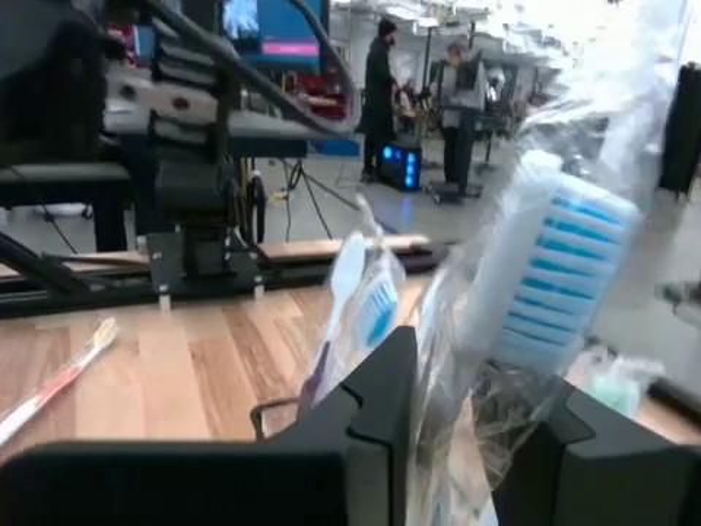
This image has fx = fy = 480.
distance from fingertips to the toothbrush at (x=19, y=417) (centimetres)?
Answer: ~38.7 cm
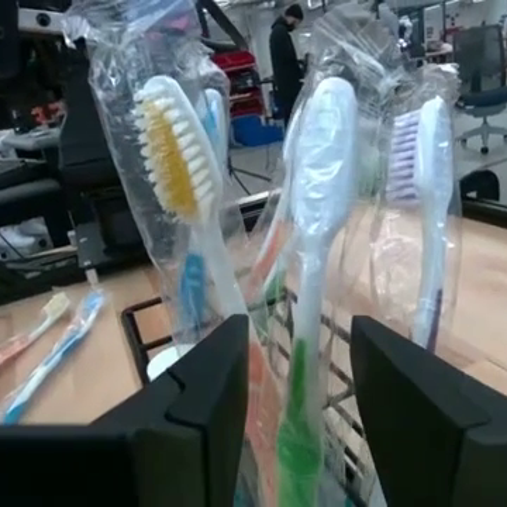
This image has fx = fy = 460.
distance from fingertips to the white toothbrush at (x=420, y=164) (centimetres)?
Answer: ~5.8 cm
